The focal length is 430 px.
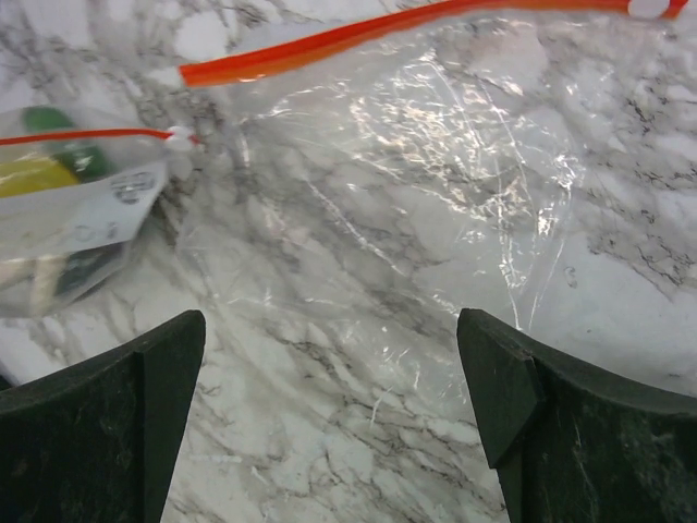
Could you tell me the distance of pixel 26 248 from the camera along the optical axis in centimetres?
25.8

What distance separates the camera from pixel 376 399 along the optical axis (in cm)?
30.4

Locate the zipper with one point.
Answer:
[432,12]

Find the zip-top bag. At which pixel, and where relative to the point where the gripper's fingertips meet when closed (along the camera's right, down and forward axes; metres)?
(414, 175), offset (0.047, -0.073, 0.122)

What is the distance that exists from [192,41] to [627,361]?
370mm

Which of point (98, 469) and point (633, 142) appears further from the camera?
point (633, 142)

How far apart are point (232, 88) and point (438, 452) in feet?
0.98

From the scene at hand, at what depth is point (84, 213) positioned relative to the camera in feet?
0.86

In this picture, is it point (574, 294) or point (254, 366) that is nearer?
point (574, 294)

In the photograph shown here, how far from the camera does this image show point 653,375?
229 mm

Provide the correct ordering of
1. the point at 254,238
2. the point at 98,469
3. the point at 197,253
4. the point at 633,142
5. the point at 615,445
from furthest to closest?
the point at 197,253, the point at 254,238, the point at 633,142, the point at 98,469, the point at 615,445

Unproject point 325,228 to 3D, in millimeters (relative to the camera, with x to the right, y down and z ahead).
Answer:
(-18, -25, 303)

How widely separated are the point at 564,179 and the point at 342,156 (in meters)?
0.14

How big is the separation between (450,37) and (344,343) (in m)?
0.21

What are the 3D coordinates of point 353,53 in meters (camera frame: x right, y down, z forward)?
(0.002, -0.136, 0.277)

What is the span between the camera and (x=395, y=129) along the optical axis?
0.892 feet

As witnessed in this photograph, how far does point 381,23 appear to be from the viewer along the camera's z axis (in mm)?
267

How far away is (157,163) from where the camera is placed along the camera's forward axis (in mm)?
277

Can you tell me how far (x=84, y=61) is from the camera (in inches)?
15.17
